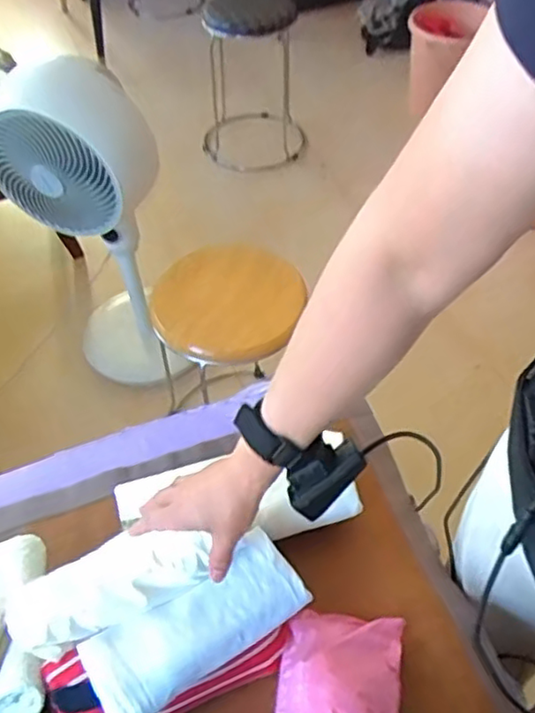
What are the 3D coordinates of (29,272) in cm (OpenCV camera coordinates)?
(-72.2, -25.4, 194.5)

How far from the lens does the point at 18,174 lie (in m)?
1.108

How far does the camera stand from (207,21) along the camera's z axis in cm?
185.5

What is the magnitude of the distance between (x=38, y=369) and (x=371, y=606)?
1170mm

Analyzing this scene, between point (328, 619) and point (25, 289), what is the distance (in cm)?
160.6

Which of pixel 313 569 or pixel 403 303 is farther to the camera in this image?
pixel 313 569

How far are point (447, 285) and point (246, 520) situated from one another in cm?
26.9

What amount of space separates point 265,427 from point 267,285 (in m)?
0.719

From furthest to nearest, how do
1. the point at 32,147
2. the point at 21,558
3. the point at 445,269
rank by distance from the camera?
the point at 32,147 > the point at 21,558 > the point at 445,269

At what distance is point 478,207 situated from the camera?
1.049ft

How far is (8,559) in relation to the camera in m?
0.696

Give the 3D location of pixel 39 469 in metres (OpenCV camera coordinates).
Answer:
(-0.314, 0.156, 0.876)

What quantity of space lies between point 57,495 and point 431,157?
26.35 inches

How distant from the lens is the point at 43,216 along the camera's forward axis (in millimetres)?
1205

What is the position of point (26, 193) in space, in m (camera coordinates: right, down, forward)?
(-0.432, -0.293, 1.154)

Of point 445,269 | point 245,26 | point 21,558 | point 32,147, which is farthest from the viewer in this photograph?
point 245,26

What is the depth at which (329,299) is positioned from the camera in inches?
16.24

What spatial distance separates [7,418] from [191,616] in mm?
1096

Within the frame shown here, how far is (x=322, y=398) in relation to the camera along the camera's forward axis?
458mm

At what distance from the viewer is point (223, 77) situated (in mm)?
2297

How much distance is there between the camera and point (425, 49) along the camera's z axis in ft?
6.885

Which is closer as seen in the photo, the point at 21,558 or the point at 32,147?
the point at 21,558
